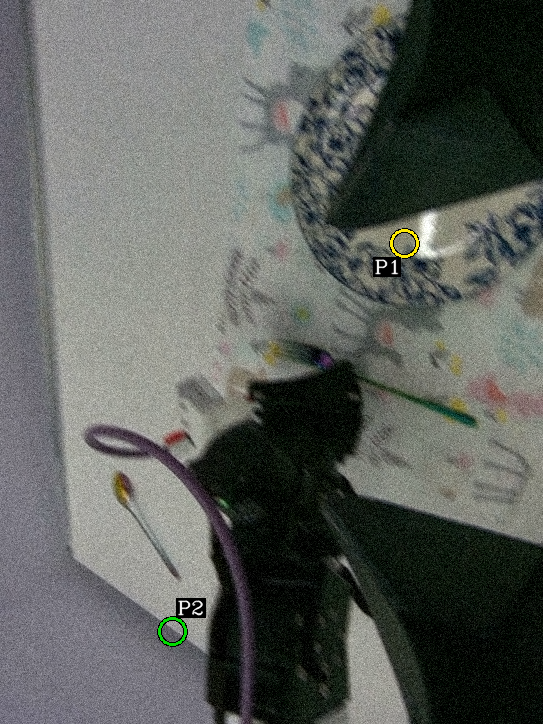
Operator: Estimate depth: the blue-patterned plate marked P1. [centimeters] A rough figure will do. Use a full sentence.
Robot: The blue-patterned plate marked P1 is at a depth of 39 centimeters.
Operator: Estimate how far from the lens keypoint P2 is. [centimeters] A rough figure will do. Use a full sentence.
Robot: As far as I can tell, keypoint P2 is 85 centimeters from the camera.
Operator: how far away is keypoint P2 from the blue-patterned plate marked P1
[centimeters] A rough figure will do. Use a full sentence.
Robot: From the blue-patterned plate marked P1 to keypoint P2 it is 83 centimeters.
